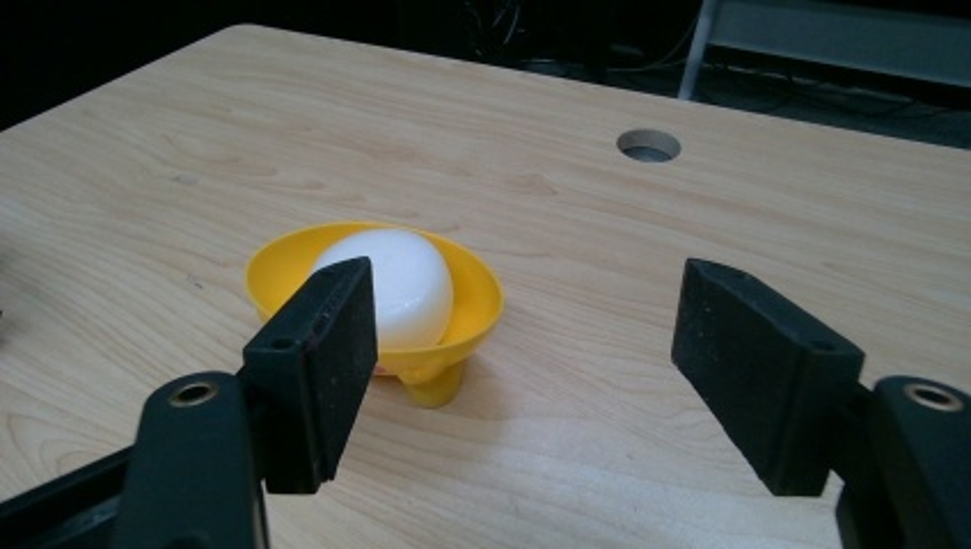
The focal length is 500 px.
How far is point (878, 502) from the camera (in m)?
0.06
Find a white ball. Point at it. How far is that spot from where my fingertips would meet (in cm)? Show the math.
Where the fingertips would meet: at (524, 303), depth: about 11.2 cm
White ball: at (408, 268), depth: about 22.1 cm
Ahead = object depth - fingertip depth = 22.1 - 11.2 = 10.9 cm
Right of the fingertips: about -4.2 cm
Down from the fingertips: about -0.9 cm
Distance = sqrt(ahead^2 + right^2 + down^2) = sqrt(10.9^2 + (-4.2)^2 + (-0.9)^2) = 11.7 cm
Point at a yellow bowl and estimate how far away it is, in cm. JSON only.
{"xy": [429, 367], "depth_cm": 21.0}
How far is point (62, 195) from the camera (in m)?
0.39
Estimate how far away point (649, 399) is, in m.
0.24
